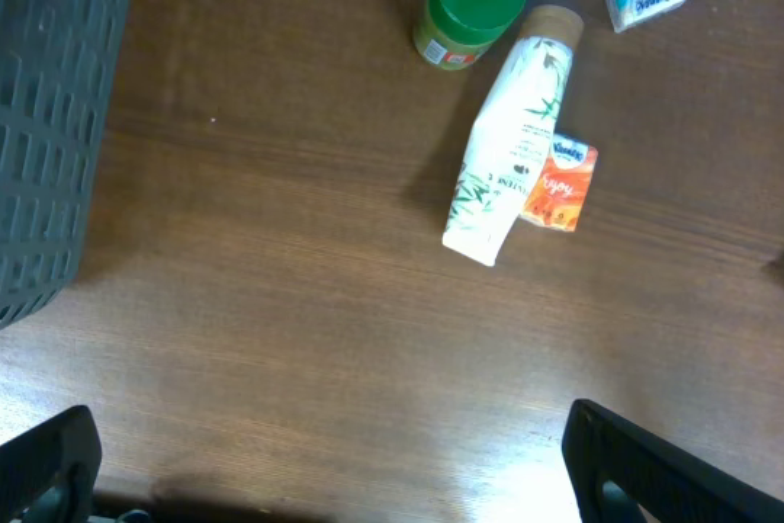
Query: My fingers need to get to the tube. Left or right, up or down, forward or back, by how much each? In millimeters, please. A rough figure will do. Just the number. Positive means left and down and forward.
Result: (-148, -6, 330)
